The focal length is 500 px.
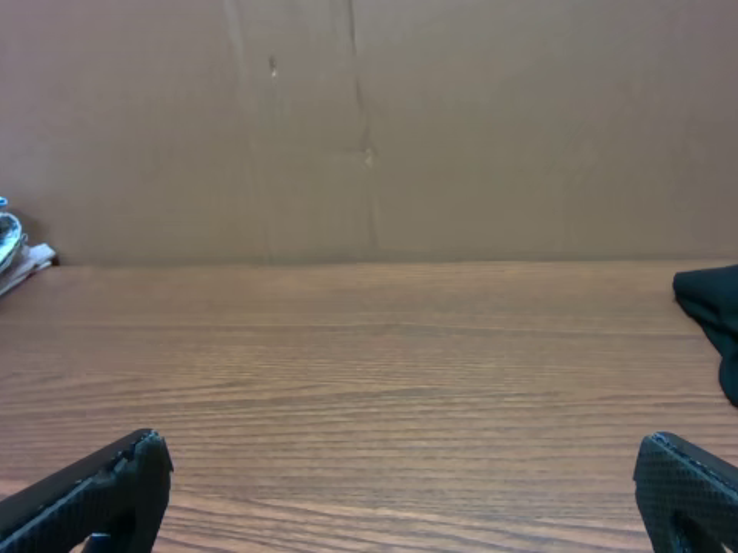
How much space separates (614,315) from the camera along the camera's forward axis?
1.560 feet

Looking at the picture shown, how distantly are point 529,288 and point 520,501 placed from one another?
29.2cm

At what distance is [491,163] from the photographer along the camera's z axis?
1.903ft

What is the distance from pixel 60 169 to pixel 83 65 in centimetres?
15.6

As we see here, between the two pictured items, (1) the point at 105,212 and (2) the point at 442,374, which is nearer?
(2) the point at 442,374

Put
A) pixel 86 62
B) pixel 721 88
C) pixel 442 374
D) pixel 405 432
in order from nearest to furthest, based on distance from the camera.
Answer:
1. pixel 405 432
2. pixel 442 374
3. pixel 721 88
4. pixel 86 62

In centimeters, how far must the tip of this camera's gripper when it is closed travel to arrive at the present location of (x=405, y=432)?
28.5

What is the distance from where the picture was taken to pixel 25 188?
0.75 meters

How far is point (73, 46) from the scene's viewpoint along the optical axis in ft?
2.08

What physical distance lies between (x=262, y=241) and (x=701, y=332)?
20.83 inches

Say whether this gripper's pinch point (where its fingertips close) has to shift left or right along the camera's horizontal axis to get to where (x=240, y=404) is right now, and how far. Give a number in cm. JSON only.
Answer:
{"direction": "left", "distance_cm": 11.1}

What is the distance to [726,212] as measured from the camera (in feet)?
1.78

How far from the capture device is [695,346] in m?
0.42

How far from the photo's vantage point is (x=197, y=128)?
25.31 inches

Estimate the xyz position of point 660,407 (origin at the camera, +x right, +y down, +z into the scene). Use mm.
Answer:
(216, 98, 355)

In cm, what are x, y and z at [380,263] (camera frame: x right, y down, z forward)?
(1.7, -1.7, 65.9)

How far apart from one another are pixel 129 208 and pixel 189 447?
1.486 ft

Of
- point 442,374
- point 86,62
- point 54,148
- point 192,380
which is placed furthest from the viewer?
point 54,148

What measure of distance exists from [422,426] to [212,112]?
18.46 inches

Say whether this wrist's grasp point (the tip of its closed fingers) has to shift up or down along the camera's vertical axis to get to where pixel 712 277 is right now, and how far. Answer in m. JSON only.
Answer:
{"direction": "up", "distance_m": 0.034}

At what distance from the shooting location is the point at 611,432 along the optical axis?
341 millimetres

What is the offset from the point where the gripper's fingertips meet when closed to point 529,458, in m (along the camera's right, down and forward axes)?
(0.102, 0.088, 0.234)

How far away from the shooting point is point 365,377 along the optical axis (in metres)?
0.43

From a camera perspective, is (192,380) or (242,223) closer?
(192,380)

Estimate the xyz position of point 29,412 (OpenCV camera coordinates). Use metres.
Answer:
(-0.289, 0.116, 0.443)

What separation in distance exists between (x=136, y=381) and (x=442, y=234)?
0.38m

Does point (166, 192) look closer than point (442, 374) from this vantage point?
No
